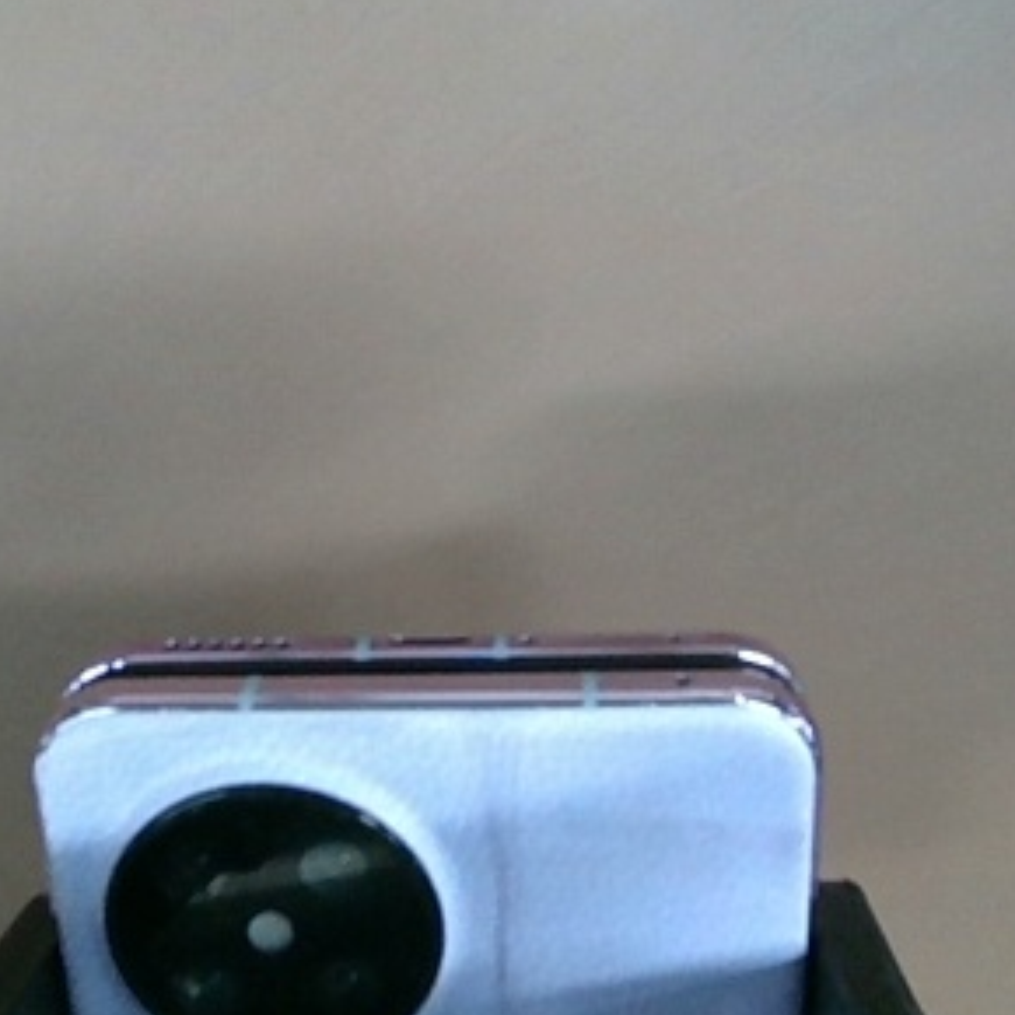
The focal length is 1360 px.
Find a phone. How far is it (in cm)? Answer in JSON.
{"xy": [432, 918], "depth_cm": 12.5}
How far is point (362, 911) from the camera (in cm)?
12.5
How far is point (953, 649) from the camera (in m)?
0.248
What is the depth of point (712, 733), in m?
0.123
